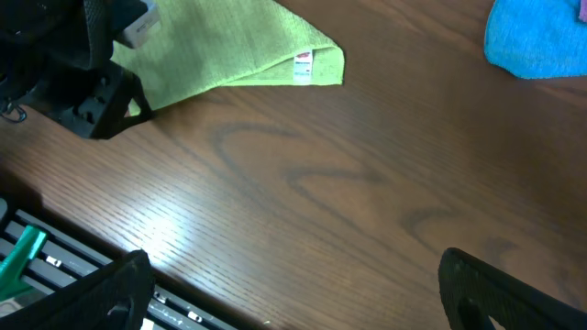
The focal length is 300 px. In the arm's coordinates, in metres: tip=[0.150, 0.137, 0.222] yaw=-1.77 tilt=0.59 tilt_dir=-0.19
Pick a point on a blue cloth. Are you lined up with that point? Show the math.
Blue cloth: pixel (537, 31)
Where the gripper would land: (292, 229)
Error right in the image ≈ 0.287 m
Error up in the image ≈ 0.230 m
Image right, in the arm's axes = (cos(yaw), sin(yaw)) = (cos(-1.77), sin(-1.77)) = (-0.198, -0.980)
Image up, in the arm's axes = (-sin(yaw), cos(yaw)) = (0.980, -0.198)
Move = error right × image right + error up × image up = 0.287 × (-0.198, -0.980) + 0.230 × (0.980, -0.198) = (0.169, -0.327) m
New position = tip + move = (0.150, 0.137) + (0.169, -0.327) = (0.319, -0.190) m
Length of the move = √(0.169² + (-0.327)²) = 0.368 m
Lined up (within 0.02 m)? 0.368 ≥ 0.02, so no
